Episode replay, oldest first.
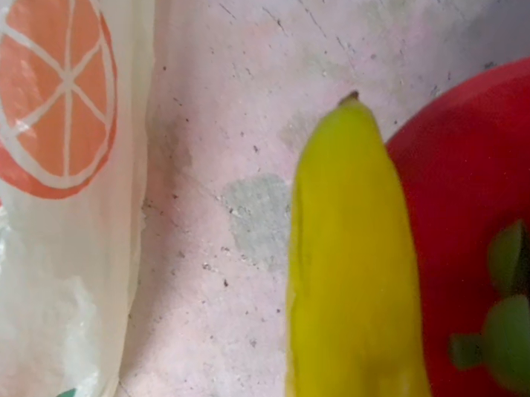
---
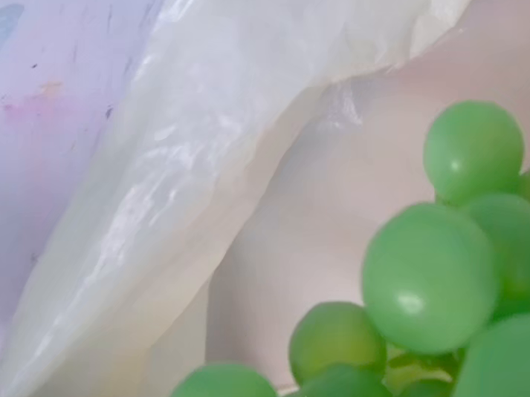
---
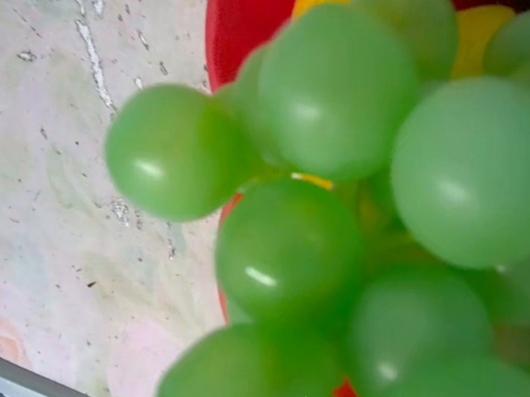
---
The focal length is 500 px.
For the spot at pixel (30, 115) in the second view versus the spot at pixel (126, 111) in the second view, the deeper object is the spot at pixel (30, 115) in the second view.
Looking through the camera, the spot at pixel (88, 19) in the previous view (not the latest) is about 0.396 m away.
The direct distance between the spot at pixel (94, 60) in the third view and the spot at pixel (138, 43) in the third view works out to 0.022 m.
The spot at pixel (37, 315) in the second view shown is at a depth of 0.154 m.
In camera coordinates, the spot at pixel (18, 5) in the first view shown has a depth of 0.139 m.
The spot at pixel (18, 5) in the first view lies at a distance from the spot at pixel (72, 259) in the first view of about 0.063 m.
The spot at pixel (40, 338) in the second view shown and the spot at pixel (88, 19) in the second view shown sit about 0.291 m from each other.
